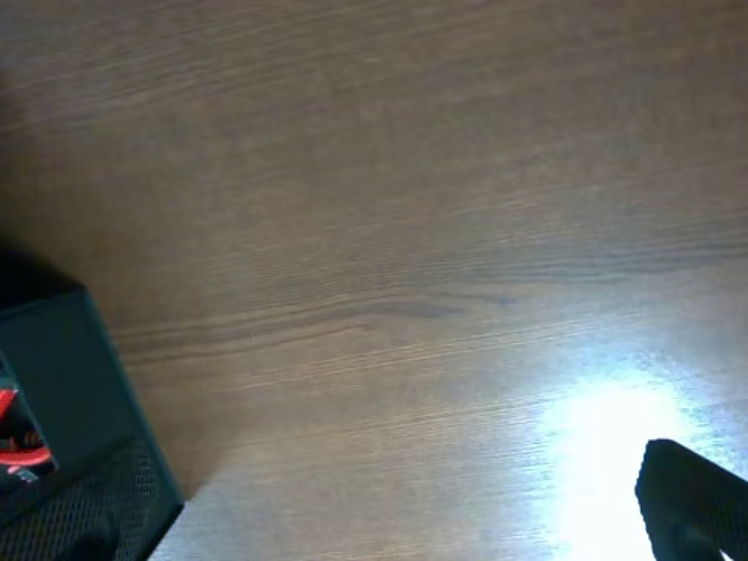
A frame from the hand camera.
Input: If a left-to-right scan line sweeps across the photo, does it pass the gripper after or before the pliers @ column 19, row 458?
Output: after
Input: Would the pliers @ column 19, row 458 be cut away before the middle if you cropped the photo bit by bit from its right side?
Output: no
